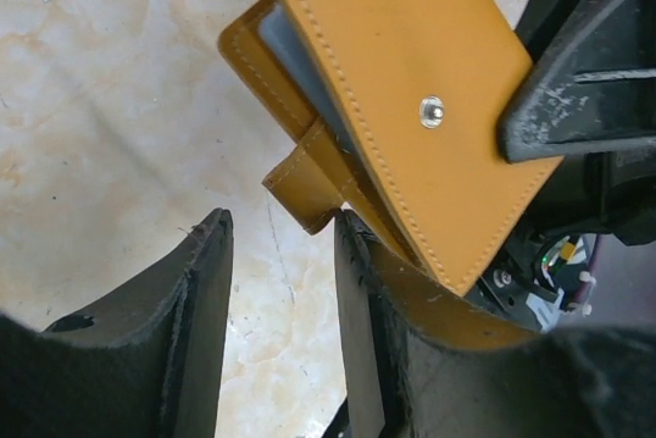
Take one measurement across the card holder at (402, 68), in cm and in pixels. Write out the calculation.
Physical span ≈ 8.9 cm
Edges: (269, 189), (516, 34)
Span in pixels = √((516 - 269)² + (189 - 34)²) = 292 px
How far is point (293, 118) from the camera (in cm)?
14.8
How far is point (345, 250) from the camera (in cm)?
12.5
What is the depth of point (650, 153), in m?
0.32
